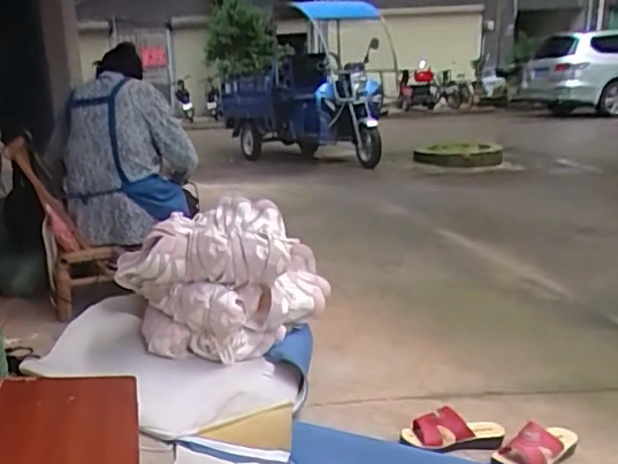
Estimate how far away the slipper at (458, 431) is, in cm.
133.4
